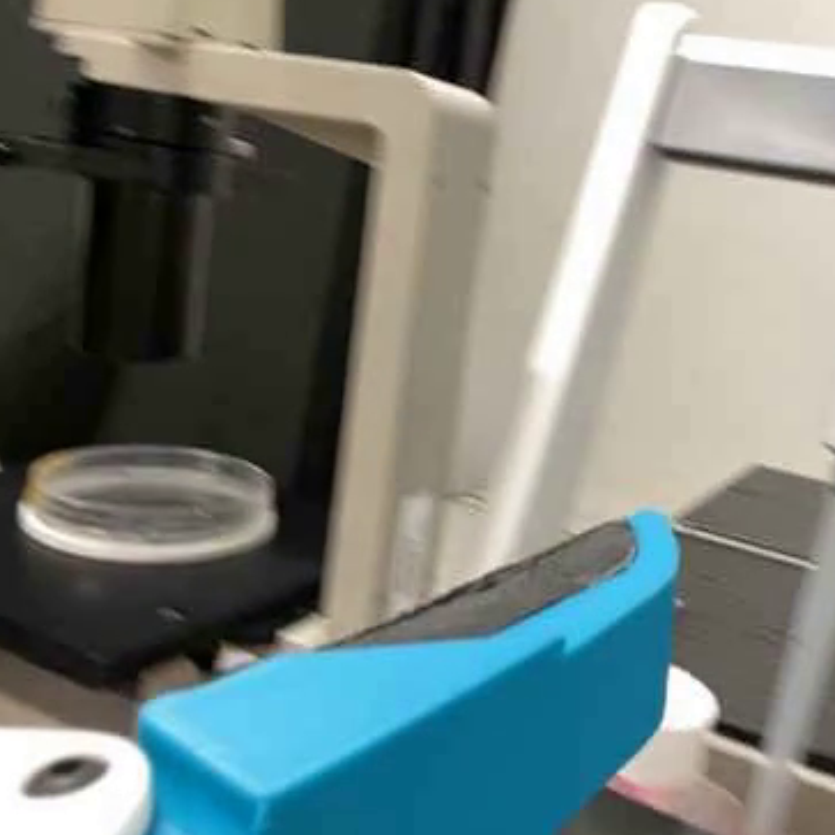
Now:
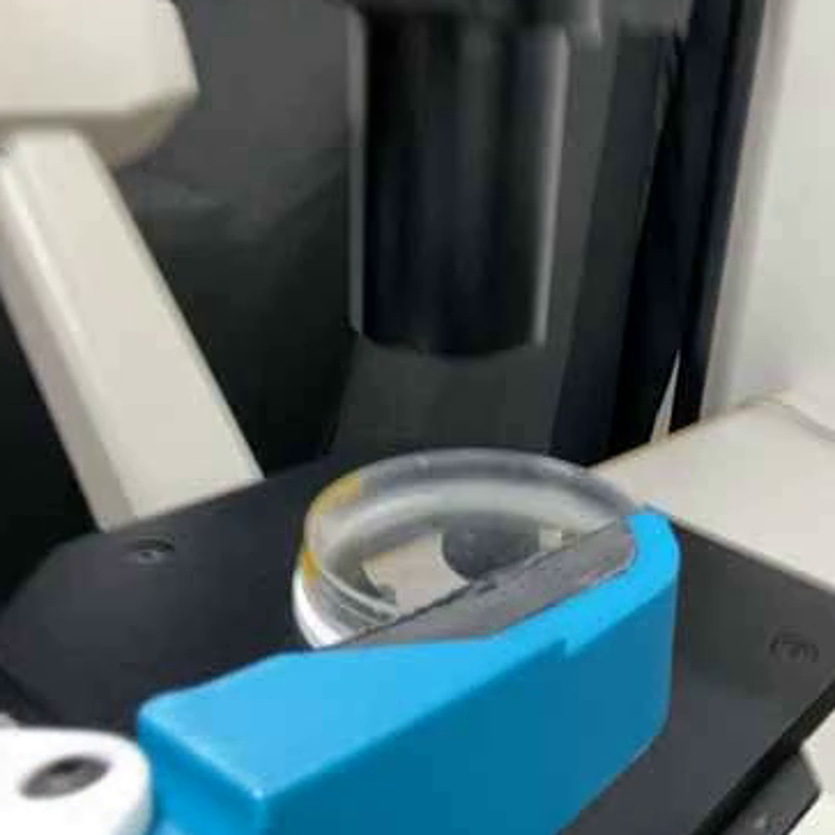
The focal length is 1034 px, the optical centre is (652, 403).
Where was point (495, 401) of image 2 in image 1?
hidden
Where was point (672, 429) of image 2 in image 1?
hidden
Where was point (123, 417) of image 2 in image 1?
out of view
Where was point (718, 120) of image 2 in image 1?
hidden
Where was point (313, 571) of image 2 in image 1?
[35, 495]
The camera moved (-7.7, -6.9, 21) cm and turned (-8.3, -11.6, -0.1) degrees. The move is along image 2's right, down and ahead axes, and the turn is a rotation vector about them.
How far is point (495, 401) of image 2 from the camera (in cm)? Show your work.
Match in image 1: hidden, so can't triangulate
Depth by eye: about 90.3 cm
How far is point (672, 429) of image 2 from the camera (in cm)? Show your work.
Match in image 1: hidden, so can't triangulate
Depth by eye: about 99.0 cm
